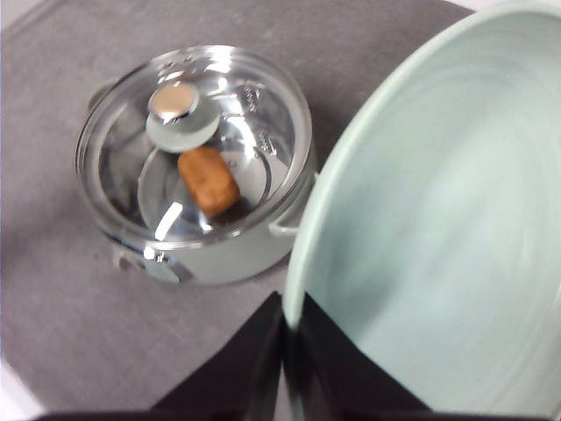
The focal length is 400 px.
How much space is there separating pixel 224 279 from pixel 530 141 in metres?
0.32

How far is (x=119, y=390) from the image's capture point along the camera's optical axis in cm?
42.9

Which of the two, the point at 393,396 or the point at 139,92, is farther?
the point at 139,92

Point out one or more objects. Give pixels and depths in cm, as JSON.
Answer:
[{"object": "green plate", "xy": [438, 228], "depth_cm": 17.0}, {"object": "steamer", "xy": [197, 161], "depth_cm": 43.2}]

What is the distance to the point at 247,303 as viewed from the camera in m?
0.46

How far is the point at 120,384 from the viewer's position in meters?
0.43

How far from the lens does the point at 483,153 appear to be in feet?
0.55

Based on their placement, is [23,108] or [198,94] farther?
[23,108]

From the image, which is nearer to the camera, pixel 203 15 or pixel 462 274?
pixel 462 274

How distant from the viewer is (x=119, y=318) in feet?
1.52

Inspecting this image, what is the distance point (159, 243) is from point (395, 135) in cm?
27.1

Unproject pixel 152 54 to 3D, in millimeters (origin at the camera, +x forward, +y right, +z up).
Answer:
(644, -220, 250)

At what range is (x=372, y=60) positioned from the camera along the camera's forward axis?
23.41 inches

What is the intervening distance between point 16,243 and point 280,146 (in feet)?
1.21

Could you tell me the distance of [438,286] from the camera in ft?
0.58

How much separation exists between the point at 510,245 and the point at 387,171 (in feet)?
0.29

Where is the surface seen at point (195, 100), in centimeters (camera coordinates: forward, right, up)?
(34.8, -8.1, 9.5)

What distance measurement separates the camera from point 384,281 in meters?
0.16
